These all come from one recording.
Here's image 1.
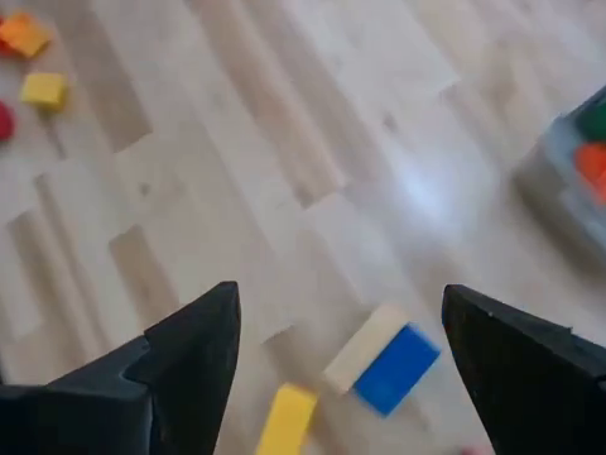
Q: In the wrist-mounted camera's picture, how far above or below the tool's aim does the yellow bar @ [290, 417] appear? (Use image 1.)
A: Estimate: 7.2 inches down.
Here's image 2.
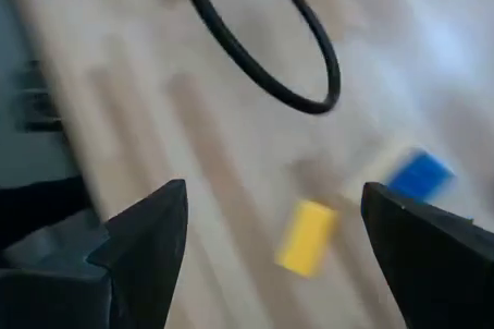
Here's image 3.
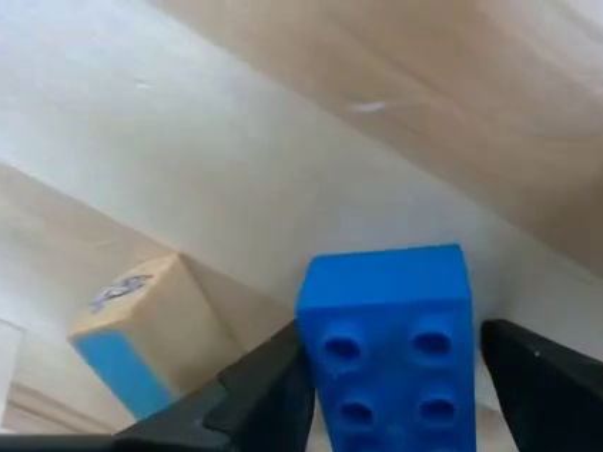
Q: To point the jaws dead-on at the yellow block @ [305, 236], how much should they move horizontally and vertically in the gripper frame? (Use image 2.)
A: 1.7 inches right and 5.4 inches down in the end effector's frame.
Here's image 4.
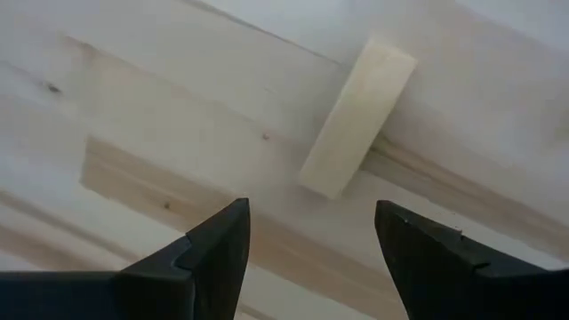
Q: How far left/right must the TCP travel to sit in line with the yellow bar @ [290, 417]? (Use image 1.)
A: About 0.9 inches left.
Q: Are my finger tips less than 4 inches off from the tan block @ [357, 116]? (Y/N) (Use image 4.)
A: Y
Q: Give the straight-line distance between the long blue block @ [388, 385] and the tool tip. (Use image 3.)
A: roughly 0.8 inches
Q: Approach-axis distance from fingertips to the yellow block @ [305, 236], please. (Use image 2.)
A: Approximately 6.5 inches.
